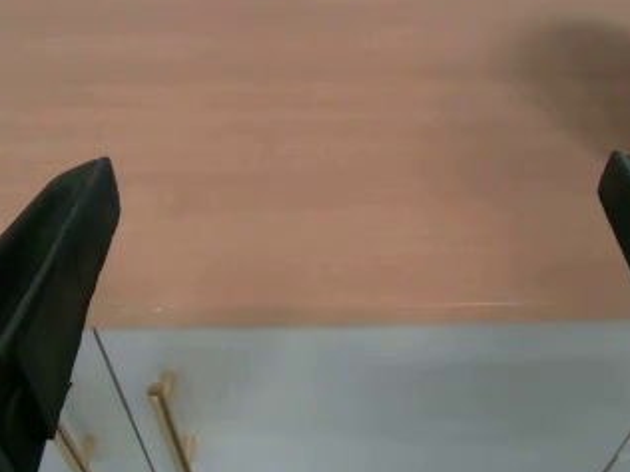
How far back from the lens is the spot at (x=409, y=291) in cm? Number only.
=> 41.4
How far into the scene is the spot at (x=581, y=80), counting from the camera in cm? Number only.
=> 58.8
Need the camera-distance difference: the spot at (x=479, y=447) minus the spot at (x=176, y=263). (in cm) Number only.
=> 15.1
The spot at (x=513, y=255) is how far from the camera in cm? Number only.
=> 43.5
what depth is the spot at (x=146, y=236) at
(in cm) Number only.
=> 44.5
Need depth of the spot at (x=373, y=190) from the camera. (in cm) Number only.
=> 48.0
